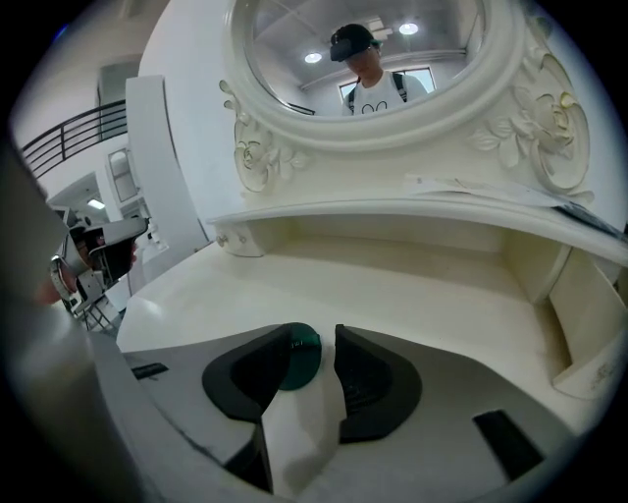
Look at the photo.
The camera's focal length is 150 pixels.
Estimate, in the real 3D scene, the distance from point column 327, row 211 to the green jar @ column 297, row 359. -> Roughly 13 centimetres
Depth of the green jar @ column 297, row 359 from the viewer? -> Roughly 10 centimetres
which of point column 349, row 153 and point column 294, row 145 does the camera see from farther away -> Point column 294, row 145
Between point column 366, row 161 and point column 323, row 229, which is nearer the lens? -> Point column 366, row 161
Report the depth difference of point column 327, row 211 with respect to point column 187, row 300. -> Roughly -6 centimetres
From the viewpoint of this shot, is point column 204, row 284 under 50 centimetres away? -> Yes
